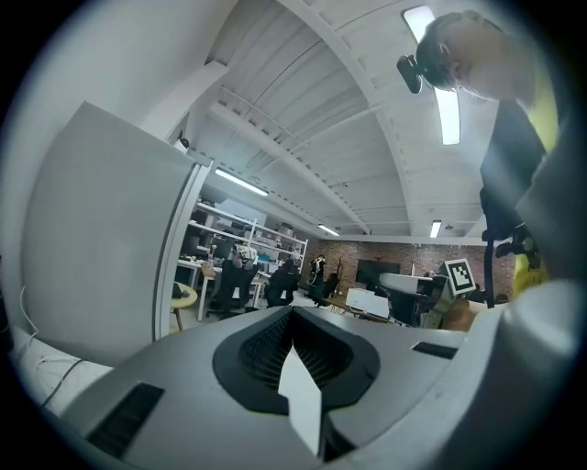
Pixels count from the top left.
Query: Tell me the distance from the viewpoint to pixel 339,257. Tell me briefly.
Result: Roughly 5.01m from the viewpoint.
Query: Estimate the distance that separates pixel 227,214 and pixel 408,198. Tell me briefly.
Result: roughly 3.62m
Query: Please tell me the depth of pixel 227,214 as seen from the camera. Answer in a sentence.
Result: It's 2.79m away.
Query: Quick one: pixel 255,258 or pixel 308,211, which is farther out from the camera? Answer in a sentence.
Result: Pixel 308,211 sits farther back.
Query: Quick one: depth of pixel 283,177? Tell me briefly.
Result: 2.92m or so.
